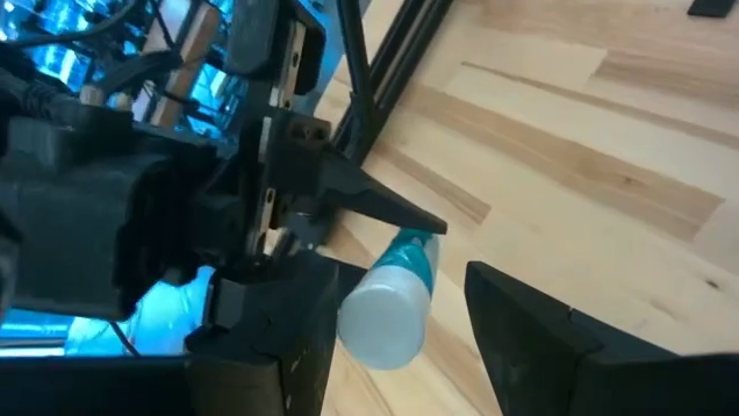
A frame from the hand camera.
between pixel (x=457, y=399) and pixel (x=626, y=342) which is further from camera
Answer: Pixel (x=457, y=399).
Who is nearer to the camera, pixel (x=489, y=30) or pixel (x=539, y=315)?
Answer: Pixel (x=539, y=315).
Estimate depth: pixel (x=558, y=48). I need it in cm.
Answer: 37.9 centimetres.
